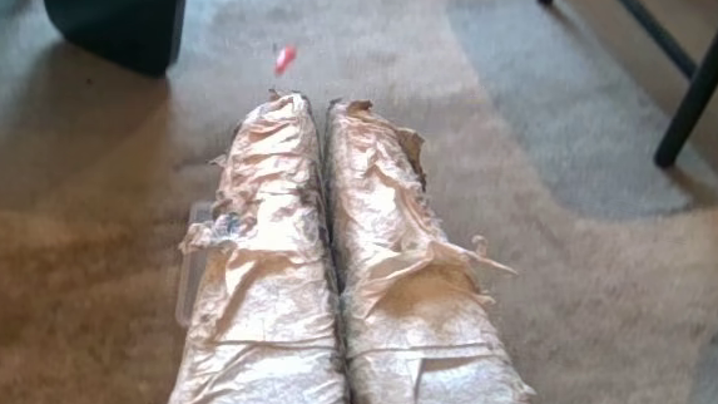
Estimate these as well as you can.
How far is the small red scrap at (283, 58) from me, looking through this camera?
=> The small red scrap at (283, 58) sits about 1.251 meters away.
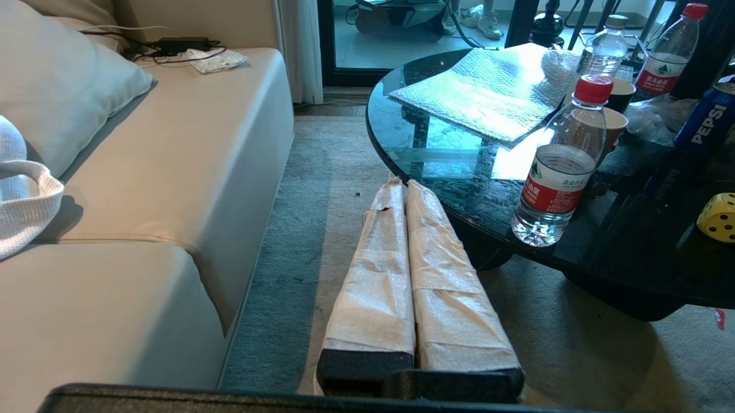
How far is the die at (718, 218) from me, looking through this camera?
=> The die at (718, 218) sits about 0.488 meters away.
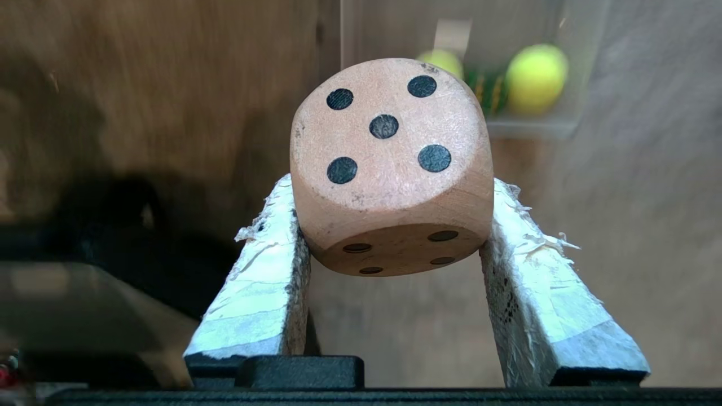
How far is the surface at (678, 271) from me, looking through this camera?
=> The surface at (678, 271) sits about 0.574 meters away.
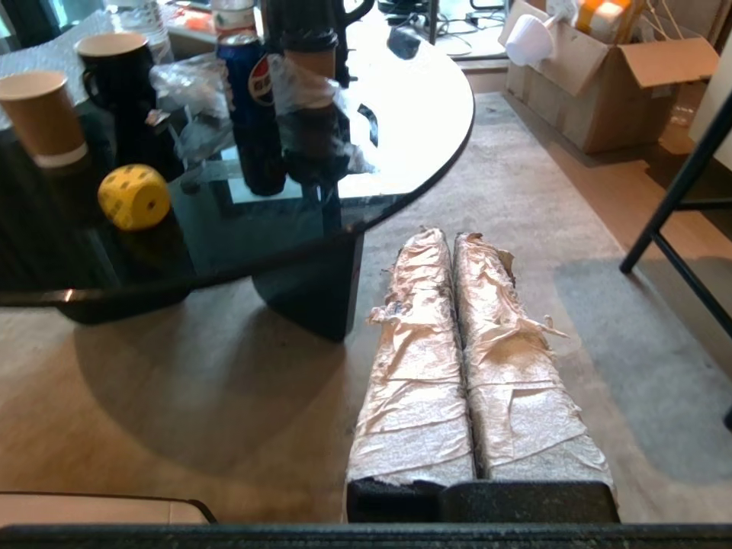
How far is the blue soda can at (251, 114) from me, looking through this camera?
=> The blue soda can at (251, 114) sits about 0.698 meters away.
